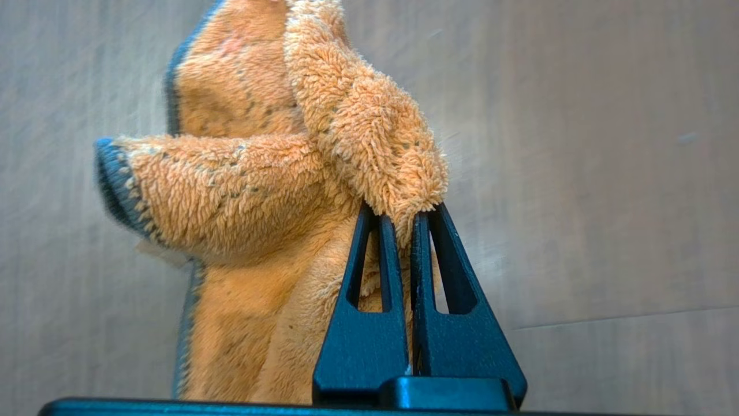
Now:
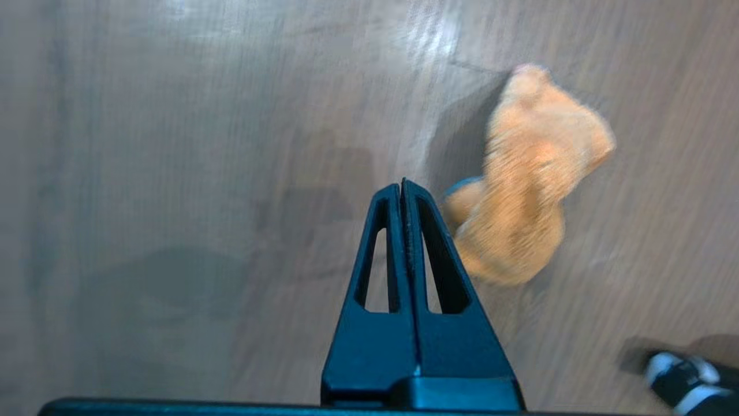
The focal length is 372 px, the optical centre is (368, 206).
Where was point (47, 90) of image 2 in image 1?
out of view
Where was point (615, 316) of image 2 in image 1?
out of view
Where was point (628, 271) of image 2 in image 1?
out of view
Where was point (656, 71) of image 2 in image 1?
out of view
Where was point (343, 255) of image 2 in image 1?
out of view
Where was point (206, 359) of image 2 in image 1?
out of view
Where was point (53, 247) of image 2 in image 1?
out of view
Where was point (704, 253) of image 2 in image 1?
out of view
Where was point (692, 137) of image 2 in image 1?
out of view
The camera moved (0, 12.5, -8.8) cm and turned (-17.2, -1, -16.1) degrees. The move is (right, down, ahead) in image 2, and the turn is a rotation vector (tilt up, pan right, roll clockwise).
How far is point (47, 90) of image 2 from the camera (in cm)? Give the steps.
In image 1: out of view, so can't triangulate
Estimated depth ≈ 26.9 cm
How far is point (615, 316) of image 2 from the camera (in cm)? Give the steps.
In image 1: out of view, so can't triangulate
Estimated depth ≈ 32.0 cm
